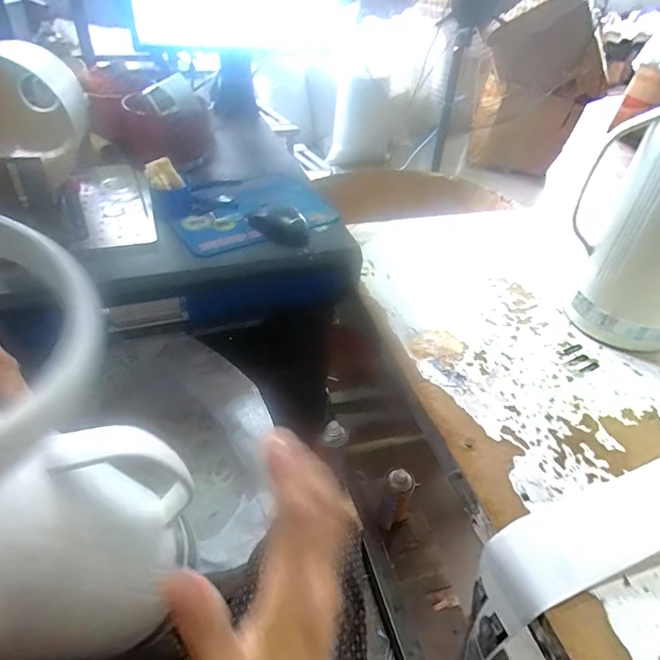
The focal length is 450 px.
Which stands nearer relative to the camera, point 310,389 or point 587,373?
point 587,373

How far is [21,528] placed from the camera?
25.6 cm

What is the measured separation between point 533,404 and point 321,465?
1.232 ft

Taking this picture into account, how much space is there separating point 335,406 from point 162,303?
0.68 metres

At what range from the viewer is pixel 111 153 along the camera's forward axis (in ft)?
2.85

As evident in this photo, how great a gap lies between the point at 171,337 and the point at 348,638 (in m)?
0.52

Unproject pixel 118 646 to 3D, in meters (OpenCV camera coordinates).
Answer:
(-0.192, 0.287, 0.408)

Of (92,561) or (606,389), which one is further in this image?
(606,389)

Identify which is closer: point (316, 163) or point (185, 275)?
point (185, 275)

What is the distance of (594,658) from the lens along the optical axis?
0.36 m

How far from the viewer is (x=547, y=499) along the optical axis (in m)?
0.46

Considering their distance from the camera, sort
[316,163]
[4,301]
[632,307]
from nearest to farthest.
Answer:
[4,301]
[632,307]
[316,163]

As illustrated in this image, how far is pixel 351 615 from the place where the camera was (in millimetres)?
507

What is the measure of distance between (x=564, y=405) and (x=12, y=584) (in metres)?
0.56

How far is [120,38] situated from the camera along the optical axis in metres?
2.25

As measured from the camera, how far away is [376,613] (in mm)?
857

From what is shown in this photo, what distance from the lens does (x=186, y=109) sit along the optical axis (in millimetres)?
836

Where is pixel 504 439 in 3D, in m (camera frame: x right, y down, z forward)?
(0.199, 0.125, 0.514)

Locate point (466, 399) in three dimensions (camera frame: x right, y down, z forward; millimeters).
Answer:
(169, 87, 557)

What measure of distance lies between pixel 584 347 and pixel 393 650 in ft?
2.07

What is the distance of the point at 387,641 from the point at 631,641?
1.884 feet

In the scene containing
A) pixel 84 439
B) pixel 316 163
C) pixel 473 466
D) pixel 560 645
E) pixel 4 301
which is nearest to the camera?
pixel 84 439

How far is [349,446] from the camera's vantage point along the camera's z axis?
1.26 m
